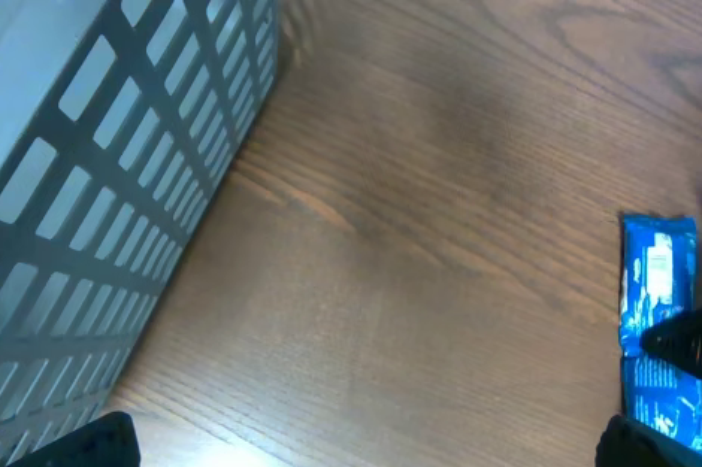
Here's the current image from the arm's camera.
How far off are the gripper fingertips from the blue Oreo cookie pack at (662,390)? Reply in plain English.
From the fingertips, the distance to the blue Oreo cookie pack at (662,390) comes to 14.1 inches.
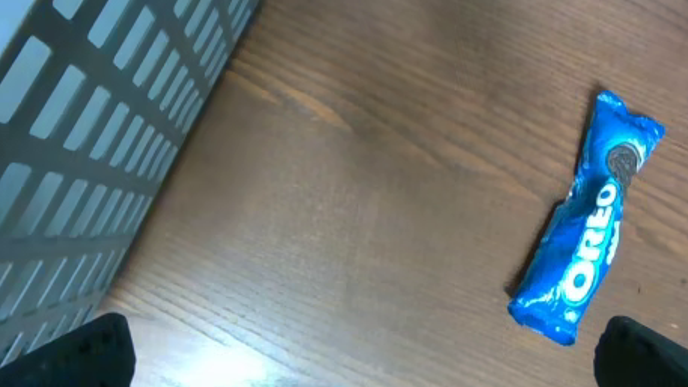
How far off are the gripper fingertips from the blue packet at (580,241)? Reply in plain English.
From the fingertips, the distance to the blue packet at (580,241) comes to 11.5 inches.
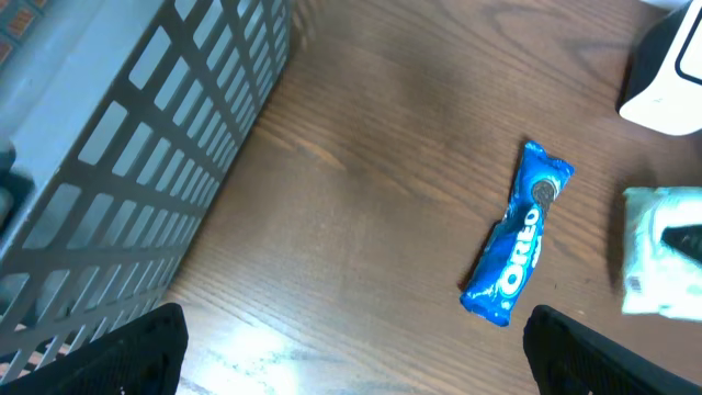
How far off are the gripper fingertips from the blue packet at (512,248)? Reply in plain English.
From the fingertips, the distance to the blue packet at (512,248) comes to 11.6 inches.
